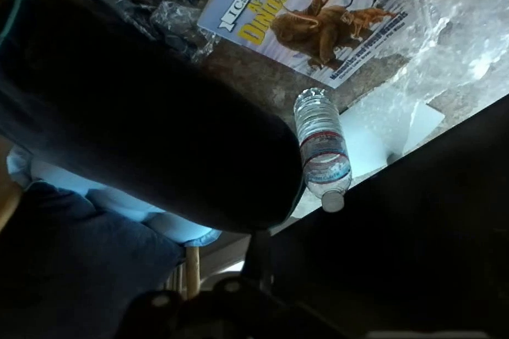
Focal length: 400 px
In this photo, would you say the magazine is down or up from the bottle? up
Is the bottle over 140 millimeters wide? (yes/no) no
